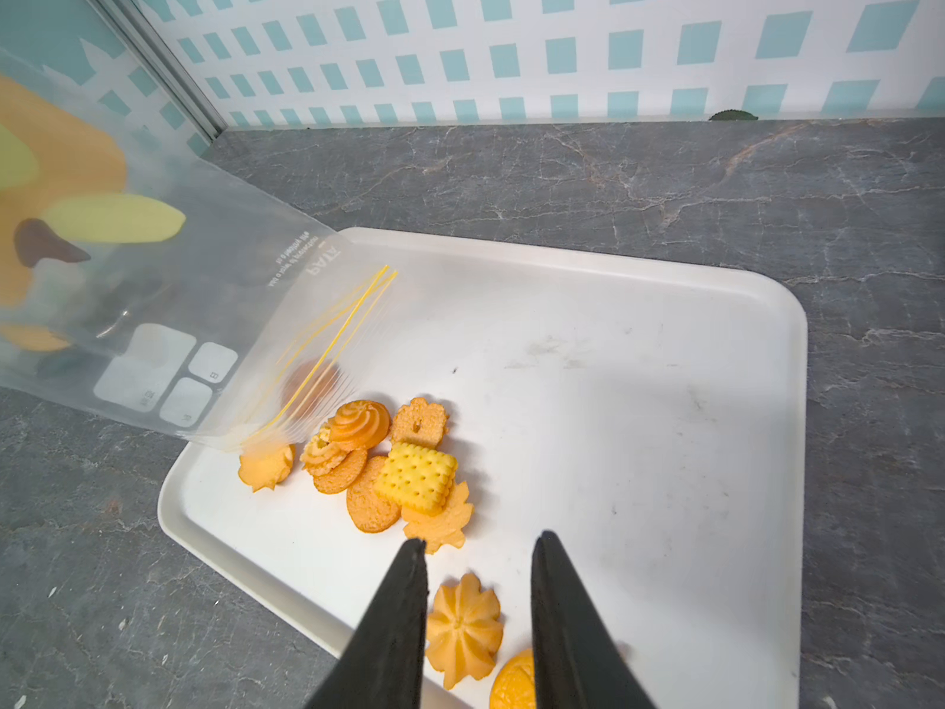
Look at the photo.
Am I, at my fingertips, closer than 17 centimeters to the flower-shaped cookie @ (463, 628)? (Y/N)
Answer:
Y
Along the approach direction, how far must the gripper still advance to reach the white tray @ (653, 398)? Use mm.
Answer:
Approximately 141 millimeters
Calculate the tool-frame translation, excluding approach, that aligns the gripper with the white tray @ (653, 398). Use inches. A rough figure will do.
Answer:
4 inches to the right, then 2 inches down
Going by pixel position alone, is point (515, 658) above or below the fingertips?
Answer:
Below
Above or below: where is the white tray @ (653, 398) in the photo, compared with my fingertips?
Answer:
Above
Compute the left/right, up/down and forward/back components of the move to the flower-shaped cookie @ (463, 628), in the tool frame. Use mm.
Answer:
6 millimeters to the left, then 120 millimeters down, then 56 millimeters forward
